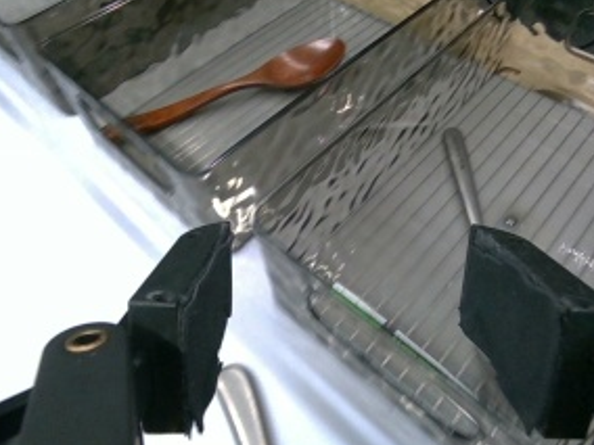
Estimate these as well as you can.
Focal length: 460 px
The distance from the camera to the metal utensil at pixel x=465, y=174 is 28.4 centimetres.
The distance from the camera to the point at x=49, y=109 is 35.1 centimetres.
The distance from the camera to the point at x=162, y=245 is 27.5 centimetres.
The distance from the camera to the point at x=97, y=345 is 6.7 centimetres.
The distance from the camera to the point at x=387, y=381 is 18.9 centimetres.
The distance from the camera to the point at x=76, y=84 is 25.0 centimetres.
